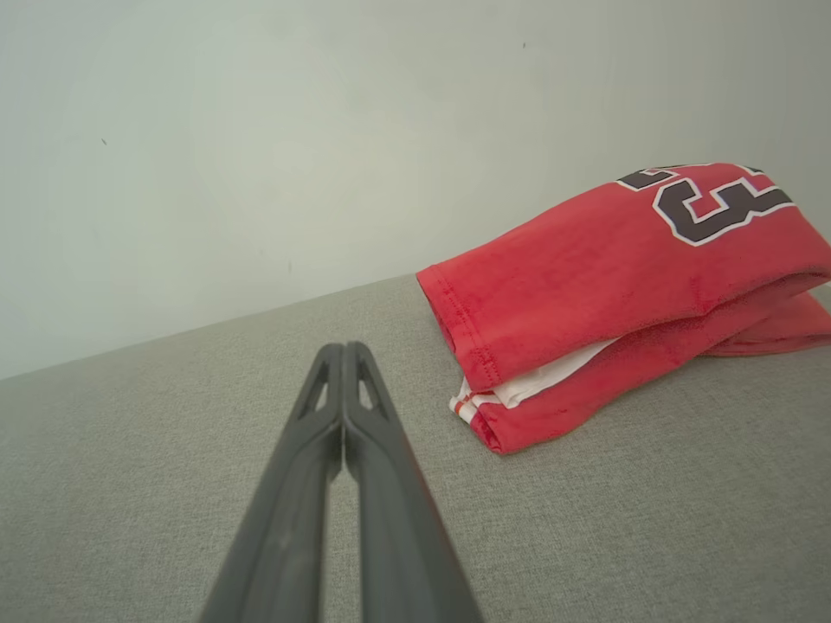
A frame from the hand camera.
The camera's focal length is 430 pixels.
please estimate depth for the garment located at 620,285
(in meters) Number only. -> 0.243
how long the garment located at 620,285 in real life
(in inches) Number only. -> 8.1
